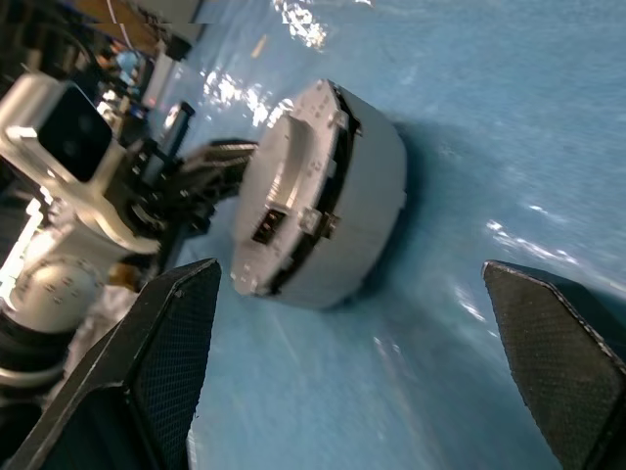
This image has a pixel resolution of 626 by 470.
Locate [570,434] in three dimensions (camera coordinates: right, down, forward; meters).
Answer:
(0.045, 0.034, 0.067)

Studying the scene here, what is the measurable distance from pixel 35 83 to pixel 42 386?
0.761 feet

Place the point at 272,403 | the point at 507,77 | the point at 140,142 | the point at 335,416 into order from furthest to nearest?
the point at 140,142 > the point at 272,403 > the point at 335,416 > the point at 507,77

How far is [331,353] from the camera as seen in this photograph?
149mm

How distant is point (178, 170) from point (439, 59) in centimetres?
14.6

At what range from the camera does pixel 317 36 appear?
0.25 metres

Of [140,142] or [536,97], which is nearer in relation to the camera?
[536,97]

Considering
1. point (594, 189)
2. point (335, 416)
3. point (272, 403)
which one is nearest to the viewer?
point (594, 189)

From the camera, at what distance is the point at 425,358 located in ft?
0.38

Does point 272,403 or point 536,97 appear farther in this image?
point 272,403

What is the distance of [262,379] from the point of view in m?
0.18

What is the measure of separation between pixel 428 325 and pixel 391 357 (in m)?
0.02

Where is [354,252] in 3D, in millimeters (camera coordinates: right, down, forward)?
(15, 5, 126)

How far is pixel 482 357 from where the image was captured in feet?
0.34

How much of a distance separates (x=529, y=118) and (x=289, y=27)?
0.24m

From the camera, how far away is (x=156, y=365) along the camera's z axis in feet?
0.21

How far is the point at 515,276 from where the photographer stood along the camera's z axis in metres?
0.08

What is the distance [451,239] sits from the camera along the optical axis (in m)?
0.12

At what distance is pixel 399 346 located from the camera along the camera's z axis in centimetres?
12.5

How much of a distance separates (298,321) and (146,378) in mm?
114

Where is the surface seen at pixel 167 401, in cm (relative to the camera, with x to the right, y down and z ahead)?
(-2.5, 2.9, 6.8)

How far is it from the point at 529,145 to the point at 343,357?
0.306 ft

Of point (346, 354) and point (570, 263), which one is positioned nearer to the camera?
point (570, 263)
